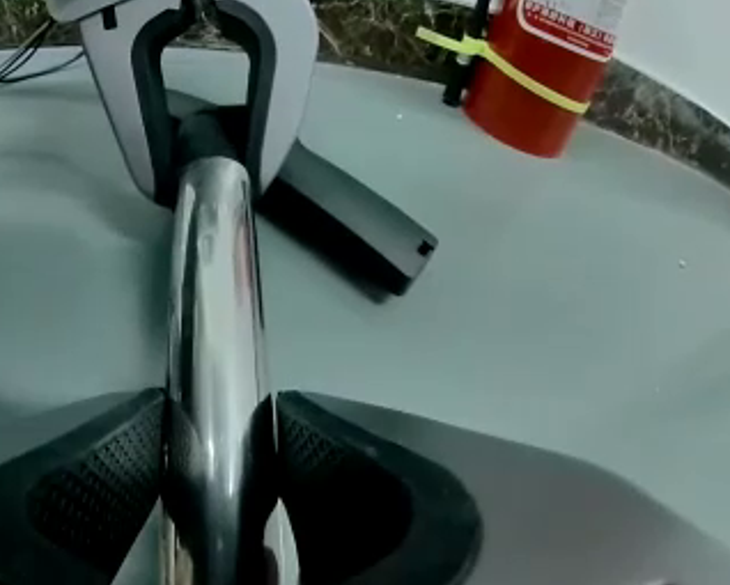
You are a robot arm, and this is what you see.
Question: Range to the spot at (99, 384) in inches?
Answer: Around 5.3 inches

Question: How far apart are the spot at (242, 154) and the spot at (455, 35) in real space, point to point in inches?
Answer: Around 14.8 inches

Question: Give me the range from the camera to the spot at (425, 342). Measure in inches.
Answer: Around 8.2 inches

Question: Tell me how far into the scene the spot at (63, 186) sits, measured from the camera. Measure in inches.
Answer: Around 6.9 inches

